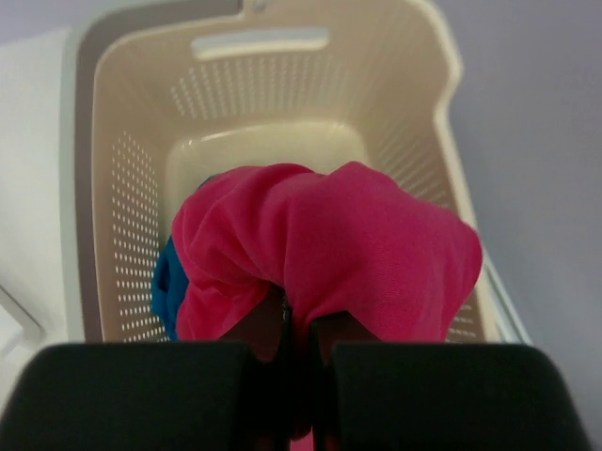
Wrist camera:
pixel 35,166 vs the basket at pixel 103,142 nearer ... the basket at pixel 103,142
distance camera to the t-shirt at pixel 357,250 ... 10.7cm
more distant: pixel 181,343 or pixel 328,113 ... pixel 328,113
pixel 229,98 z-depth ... 36.6cm
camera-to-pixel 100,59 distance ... 24.2cm
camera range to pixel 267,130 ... 42.1cm
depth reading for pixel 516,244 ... 42.9cm
